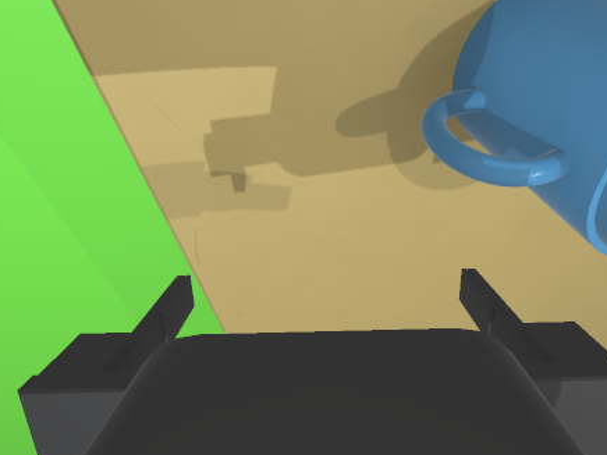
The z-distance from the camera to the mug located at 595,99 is 0.15 meters.
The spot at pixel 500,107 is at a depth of 0.19 meters.
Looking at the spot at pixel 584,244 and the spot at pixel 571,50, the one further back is the spot at pixel 584,244.
